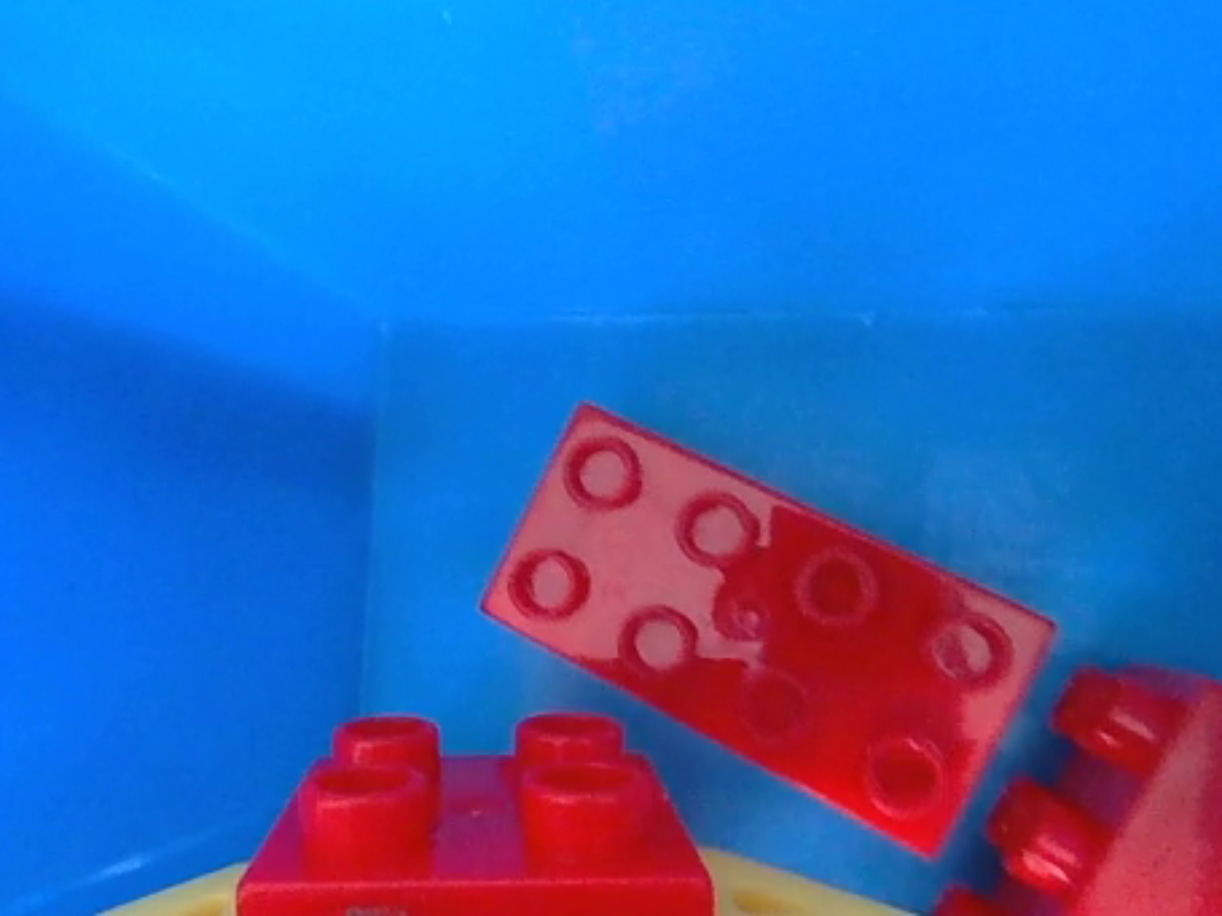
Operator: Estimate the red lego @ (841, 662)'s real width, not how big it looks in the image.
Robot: 1.2 inches
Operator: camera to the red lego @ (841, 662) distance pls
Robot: 5.0 inches
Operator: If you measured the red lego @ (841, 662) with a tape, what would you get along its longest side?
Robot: 2.5 inches
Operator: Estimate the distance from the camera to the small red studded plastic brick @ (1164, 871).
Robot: 4.2 inches
